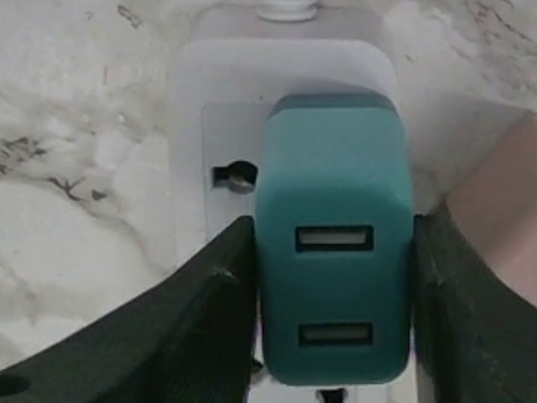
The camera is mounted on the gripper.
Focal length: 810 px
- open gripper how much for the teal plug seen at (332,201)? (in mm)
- 25 millimetres.
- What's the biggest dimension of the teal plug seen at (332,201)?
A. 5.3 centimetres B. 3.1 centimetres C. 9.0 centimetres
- A.
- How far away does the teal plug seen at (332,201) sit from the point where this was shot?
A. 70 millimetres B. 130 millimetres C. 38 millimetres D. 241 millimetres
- B.
